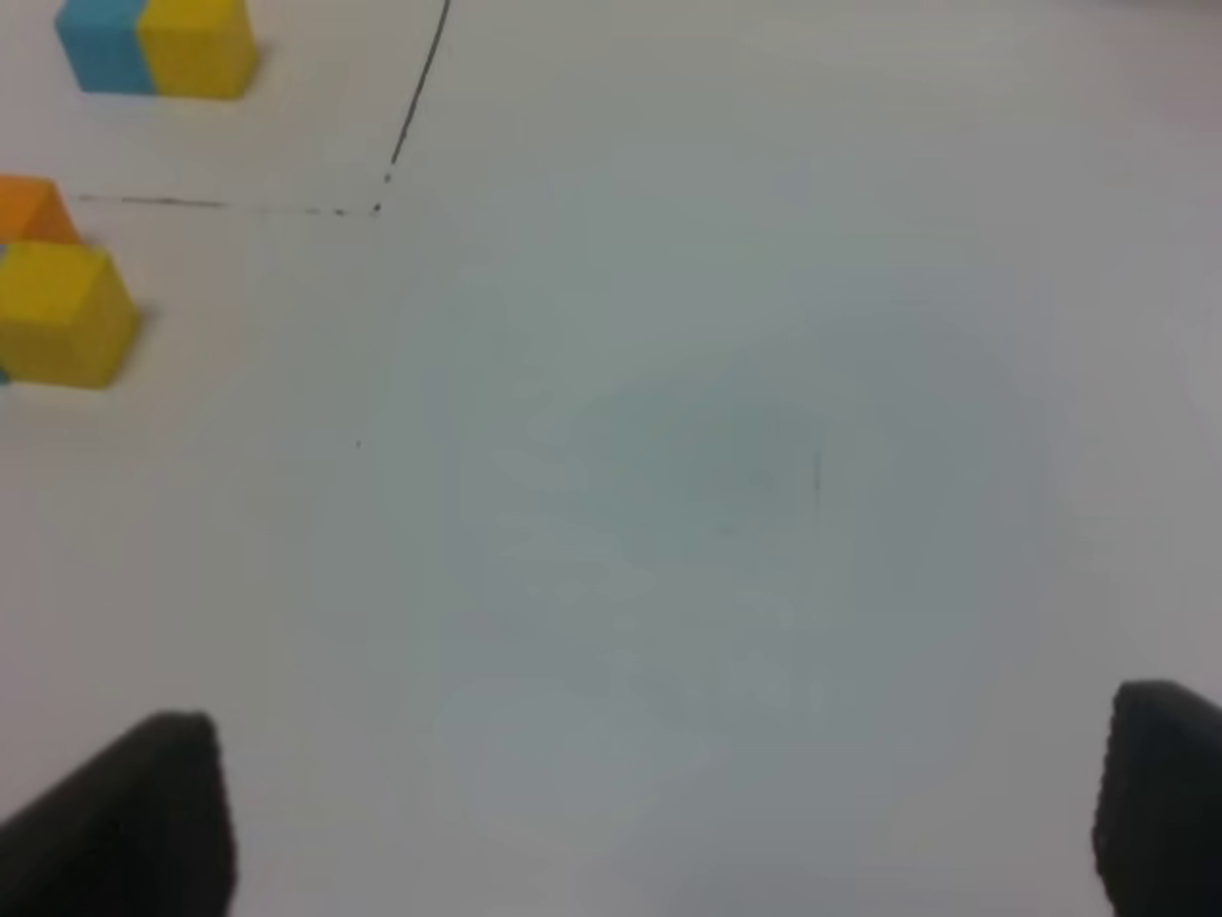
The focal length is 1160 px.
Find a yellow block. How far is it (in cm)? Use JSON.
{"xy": [62, 316], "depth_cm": 45.6}
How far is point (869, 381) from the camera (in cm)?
49.0
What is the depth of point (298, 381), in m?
0.487
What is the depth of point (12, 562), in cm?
43.0
